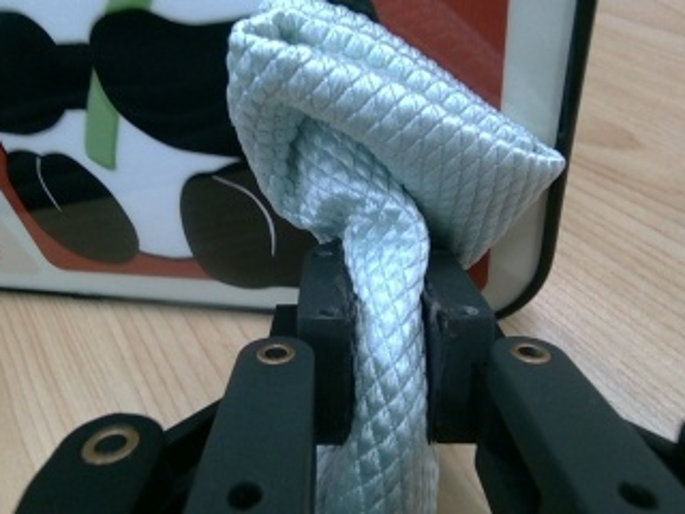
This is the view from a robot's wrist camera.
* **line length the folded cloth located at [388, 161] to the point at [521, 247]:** 3.5cm.
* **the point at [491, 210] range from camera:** 8.5cm.
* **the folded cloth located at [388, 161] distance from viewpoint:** 8.0cm.
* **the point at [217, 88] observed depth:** 10.1cm.
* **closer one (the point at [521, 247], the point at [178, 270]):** The point at [521, 247].
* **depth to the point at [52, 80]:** 10.8cm.
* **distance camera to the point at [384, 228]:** 8.4cm.
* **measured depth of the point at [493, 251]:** 9.6cm.
